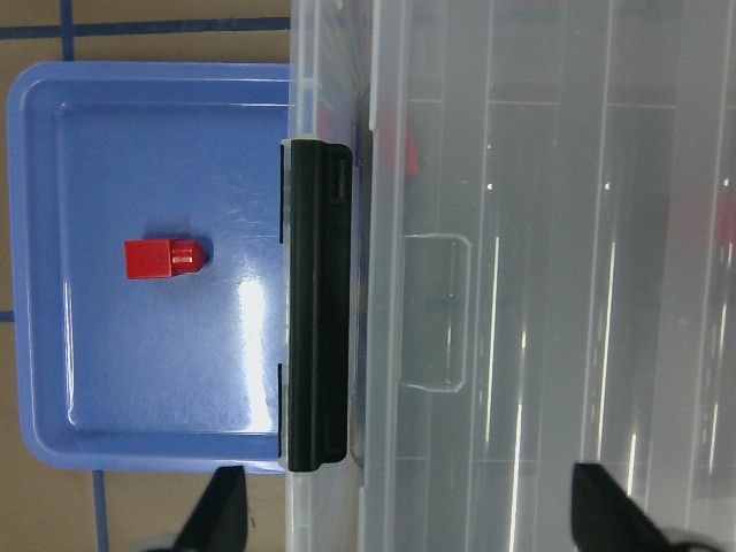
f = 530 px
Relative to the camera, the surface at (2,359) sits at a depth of 467 mm.
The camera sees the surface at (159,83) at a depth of 424 mm.
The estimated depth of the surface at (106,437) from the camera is 464 mm.
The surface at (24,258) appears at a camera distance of 435 mm.
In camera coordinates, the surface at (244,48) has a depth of 444 mm.
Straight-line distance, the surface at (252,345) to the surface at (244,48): 251 mm.
